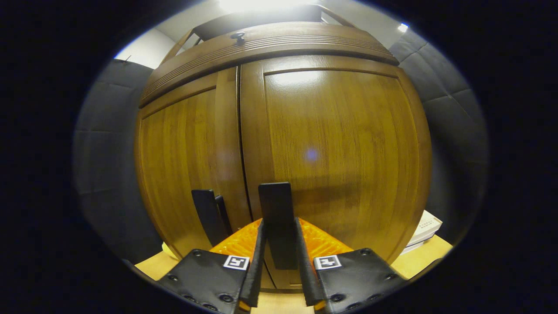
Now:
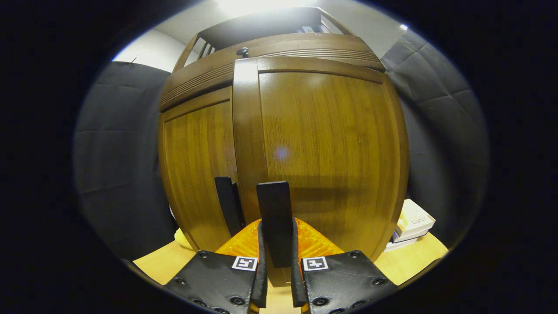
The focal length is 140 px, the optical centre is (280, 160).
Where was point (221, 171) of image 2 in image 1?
[201, 177]
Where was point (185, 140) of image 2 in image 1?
[161, 139]
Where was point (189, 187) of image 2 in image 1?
[166, 197]
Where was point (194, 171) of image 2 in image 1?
[170, 177]
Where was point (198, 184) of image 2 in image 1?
[176, 194]
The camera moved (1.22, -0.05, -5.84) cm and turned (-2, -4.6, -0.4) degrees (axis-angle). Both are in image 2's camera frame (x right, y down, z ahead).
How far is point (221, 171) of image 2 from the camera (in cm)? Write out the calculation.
Same point in image 1: (201, 177)
Lens distortion: too large to triangulate
Depth by eye ≈ 23.4 cm
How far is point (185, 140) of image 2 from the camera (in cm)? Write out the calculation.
Same point in image 1: (161, 139)
Lens distortion: too large to triangulate
Depth by eye ≈ 24.6 cm
